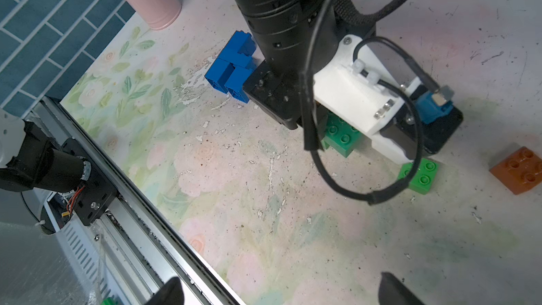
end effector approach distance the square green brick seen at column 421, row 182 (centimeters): 15
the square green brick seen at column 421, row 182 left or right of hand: right
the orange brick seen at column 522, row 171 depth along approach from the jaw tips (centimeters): 13
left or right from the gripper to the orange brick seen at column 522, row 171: right
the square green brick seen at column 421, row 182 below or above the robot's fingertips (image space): above
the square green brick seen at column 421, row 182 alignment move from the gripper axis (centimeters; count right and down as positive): [15, 5]
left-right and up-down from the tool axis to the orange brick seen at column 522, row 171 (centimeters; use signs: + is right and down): [24, 3]
